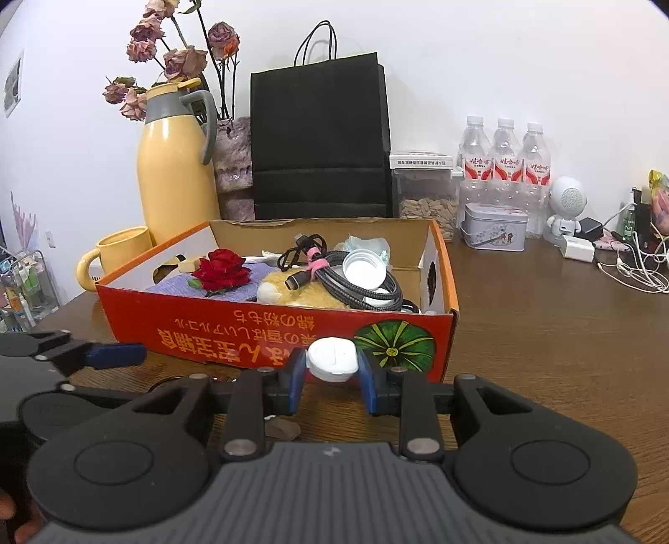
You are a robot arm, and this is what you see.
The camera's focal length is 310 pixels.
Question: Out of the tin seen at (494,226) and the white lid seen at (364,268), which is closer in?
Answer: The white lid is nearer the lens.

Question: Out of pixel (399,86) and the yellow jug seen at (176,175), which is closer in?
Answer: The yellow jug seen at (176,175) is nearer the lens.

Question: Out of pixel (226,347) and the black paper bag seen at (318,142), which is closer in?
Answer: Pixel (226,347) is nearer the lens.

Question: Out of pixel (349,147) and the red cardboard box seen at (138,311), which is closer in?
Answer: The red cardboard box seen at (138,311) is nearer the lens.

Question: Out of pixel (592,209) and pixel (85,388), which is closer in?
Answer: Pixel (85,388) is nearer the lens.

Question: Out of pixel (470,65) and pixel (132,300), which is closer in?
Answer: Pixel (132,300) is nearer the lens.

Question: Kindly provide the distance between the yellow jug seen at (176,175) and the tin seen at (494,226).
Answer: 52.1 cm or so.

